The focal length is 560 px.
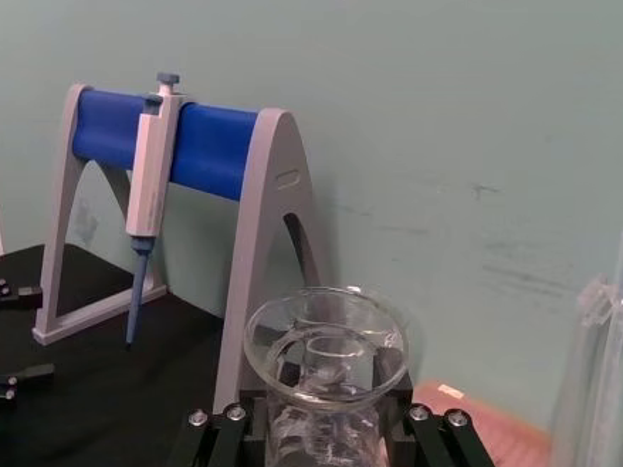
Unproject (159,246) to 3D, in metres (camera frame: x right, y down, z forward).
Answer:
(-0.195, 0.016, 0.715)

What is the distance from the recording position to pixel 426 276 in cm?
46.5

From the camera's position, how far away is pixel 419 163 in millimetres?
439

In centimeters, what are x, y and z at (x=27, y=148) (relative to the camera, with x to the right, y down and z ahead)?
(-47.1, -14.1, 90.4)

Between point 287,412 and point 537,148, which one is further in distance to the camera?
point 537,148

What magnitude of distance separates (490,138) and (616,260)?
11.4 cm

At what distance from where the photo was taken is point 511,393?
444 millimetres

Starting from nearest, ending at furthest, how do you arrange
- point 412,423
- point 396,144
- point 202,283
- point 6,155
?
point 412,423 → point 396,144 → point 202,283 → point 6,155

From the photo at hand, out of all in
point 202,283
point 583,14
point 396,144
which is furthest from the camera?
point 202,283

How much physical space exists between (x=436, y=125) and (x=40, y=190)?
73.5cm

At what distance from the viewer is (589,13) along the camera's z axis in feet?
1.09

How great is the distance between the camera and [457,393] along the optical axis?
1.490ft

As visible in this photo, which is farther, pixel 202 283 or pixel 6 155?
pixel 6 155

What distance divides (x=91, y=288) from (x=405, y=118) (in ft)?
1.63

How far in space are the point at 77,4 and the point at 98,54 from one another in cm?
7.3

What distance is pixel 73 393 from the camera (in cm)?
52.9

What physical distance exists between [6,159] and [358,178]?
77.0 centimetres

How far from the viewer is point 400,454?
0.468 feet

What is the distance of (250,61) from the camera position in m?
0.53

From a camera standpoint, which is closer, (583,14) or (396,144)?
(583,14)

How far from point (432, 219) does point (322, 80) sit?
0.15 m

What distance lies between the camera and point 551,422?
1.404 feet

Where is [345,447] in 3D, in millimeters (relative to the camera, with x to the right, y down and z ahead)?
(9, 54, 147)
